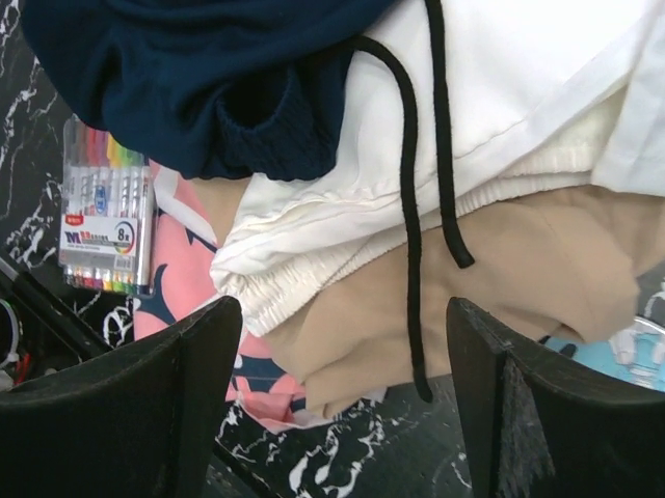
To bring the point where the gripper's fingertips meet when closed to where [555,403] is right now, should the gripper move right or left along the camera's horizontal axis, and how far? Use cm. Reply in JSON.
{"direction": "right", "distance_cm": 2.9}

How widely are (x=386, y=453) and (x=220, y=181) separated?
20.5cm

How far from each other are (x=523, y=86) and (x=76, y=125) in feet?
1.195

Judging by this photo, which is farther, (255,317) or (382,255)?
(255,317)

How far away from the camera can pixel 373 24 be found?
8.77 inches

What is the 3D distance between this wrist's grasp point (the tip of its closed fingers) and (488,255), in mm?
97

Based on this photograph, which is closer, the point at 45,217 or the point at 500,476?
the point at 500,476

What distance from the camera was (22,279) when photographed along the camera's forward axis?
0.439 metres

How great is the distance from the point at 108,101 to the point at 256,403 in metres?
0.202

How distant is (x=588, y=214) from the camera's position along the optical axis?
20.4 centimetres

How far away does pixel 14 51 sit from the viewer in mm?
457

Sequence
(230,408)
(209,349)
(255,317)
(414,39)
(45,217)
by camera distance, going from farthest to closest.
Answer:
(45,217) > (230,408) > (255,317) > (414,39) > (209,349)

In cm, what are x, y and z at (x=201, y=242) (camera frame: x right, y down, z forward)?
(-9.6, -0.5, 33.8)

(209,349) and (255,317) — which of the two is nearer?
(209,349)

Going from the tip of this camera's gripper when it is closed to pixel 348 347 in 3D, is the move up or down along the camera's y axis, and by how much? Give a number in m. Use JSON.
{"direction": "down", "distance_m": 0.033}

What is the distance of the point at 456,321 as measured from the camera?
0.124 meters

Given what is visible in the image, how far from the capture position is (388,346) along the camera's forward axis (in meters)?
0.237

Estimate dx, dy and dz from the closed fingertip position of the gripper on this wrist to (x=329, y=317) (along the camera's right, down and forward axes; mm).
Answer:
(-4, 18, 95)

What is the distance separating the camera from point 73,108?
28.1 cm

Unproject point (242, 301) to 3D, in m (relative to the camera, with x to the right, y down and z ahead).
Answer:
(-0.050, 0.029, 0.256)

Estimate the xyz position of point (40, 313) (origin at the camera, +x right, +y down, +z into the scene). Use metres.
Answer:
(-0.264, 0.059, 0.424)

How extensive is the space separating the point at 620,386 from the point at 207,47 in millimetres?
212

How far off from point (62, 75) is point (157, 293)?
0.164 meters

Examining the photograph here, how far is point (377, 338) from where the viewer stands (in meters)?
0.237

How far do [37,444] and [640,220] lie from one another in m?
0.245

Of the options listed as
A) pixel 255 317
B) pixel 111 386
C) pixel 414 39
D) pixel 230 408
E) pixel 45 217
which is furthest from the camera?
pixel 45 217

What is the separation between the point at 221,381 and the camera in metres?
0.128
